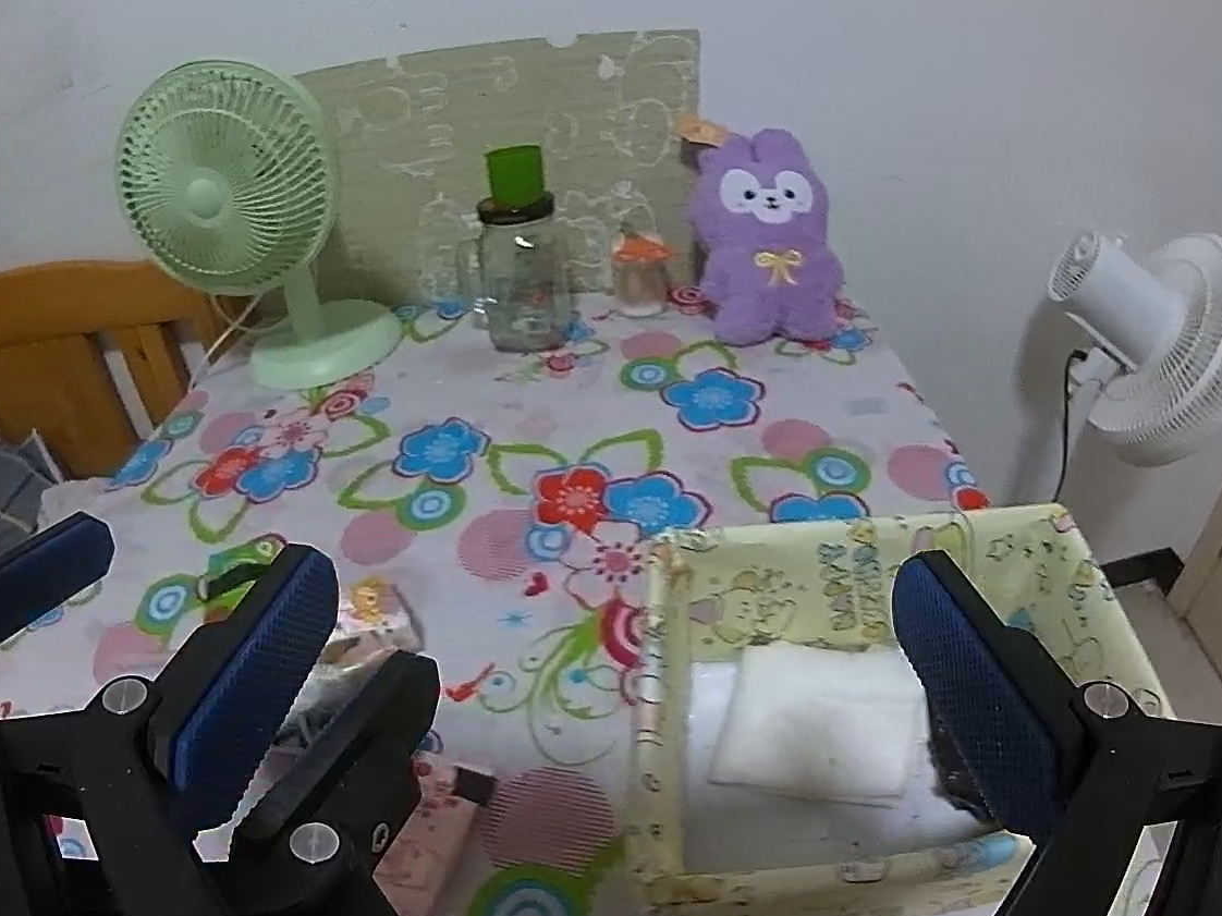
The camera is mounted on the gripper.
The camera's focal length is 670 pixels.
- Would someone who claims the yellow cartoon-print fabric box at 850,880 lies left of the image centre be mistaken?
- yes
- For a person facing the camera, which one is on their right, the green desk fan at 239,226 or the purple plush rabbit?
- the green desk fan
- Is the green desk fan at 239,226's pixel x-coordinate less than half the image width?
- yes
- Which way does the yellow cartoon-print fabric box at 850,880 travel if it's shoved outward, away from the photo's middle, left or right?
- right
